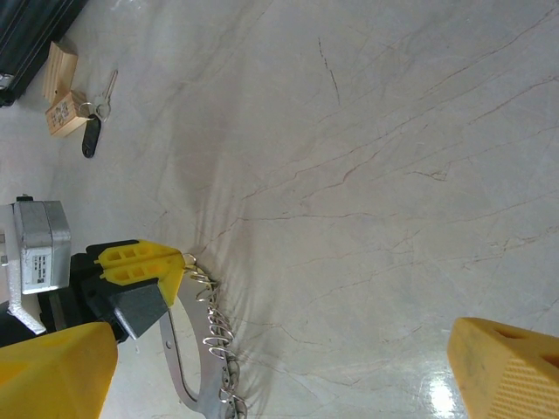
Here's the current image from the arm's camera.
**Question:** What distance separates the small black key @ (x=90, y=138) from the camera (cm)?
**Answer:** ~35.9 centimeters

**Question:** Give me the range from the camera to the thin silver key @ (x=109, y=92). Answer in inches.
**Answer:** ~13.2 inches

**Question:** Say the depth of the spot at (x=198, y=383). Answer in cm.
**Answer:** ~31.2 centimeters

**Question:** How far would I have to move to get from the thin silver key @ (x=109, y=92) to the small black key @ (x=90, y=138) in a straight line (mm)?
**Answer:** ~57 millimeters

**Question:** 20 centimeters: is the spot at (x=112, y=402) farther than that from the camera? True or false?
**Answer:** true

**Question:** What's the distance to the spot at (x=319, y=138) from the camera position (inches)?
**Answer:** ~8.8 inches

